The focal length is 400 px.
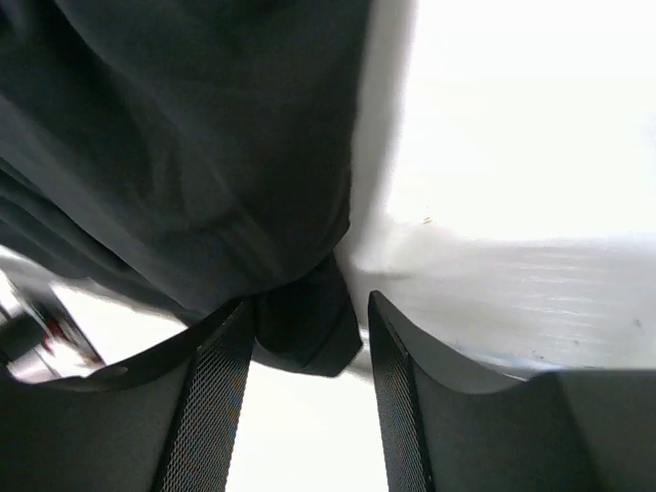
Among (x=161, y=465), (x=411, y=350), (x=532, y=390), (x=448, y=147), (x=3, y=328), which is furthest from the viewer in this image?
(x=3, y=328)

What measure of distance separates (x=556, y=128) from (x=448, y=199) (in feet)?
0.110

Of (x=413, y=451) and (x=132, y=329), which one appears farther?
(x=132, y=329)

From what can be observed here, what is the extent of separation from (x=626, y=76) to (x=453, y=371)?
6.9 cm

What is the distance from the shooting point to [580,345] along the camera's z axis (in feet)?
0.389

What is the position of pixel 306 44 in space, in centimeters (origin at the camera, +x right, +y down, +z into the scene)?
(-0.5, -4.8, 9.3)

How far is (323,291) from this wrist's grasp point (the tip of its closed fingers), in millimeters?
9

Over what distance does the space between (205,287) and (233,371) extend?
3.4 centimetres

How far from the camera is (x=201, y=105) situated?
97 millimetres

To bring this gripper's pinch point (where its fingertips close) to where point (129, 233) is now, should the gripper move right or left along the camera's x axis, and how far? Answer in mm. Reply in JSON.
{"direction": "left", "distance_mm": 53}

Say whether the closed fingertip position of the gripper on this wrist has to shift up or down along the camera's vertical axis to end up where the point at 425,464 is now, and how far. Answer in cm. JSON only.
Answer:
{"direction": "down", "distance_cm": 1.9}

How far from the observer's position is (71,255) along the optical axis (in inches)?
8.32

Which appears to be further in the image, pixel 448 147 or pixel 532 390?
pixel 448 147

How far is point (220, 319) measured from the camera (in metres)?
0.110

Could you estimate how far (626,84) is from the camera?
8.1 cm

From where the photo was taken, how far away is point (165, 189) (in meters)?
0.113

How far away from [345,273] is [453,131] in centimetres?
7.2

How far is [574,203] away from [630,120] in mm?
22

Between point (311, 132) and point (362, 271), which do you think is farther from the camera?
point (362, 271)

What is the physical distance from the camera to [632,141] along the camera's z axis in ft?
0.281

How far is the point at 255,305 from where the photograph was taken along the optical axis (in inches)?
5.65

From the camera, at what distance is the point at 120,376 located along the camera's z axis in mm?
70

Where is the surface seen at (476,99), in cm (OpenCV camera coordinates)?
(3.7, -3.8, 9.9)

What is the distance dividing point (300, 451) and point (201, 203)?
225 millimetres

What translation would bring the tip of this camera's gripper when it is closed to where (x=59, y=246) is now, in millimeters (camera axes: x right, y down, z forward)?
(-135, -20, 60)

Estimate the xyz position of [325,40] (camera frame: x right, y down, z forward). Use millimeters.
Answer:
(-1, -50, 93)

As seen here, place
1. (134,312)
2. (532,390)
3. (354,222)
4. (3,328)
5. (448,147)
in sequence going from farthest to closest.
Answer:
(3,328) > (134,312) > (354,222) > (448,147) > (532,390)
